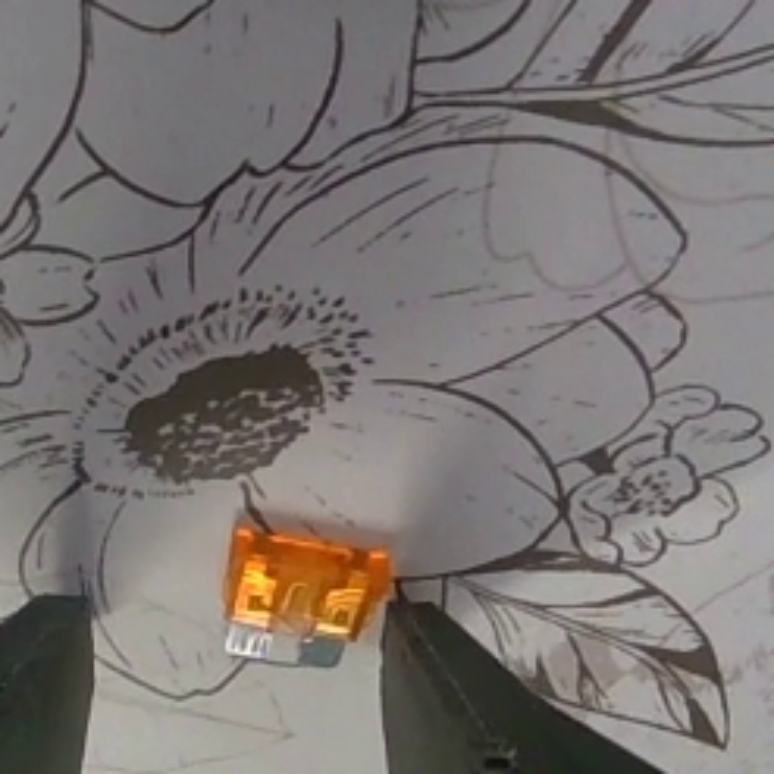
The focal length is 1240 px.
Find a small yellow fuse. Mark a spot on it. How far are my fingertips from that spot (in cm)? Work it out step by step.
Where the fingertips would meet: at (207, 626), depth ≈ 14.9 cm
Small yellow fuse: at (302, 596), depth ≈ 14.5 cm
Ahead = object depth - fingertip depth = 14.5 - 14.9 = -0.4 cm
Right of the fingertips ≈ 1.1 cm
Down from the fingertips ≈ -0.4 cm
Total distance = √(ahead² + right² + down²) = √((-0.4)² + 1.1² + (-0.4)²) = 1.2 cm
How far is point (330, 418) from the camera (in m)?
0.135
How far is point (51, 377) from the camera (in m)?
0.133
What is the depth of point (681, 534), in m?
0.143
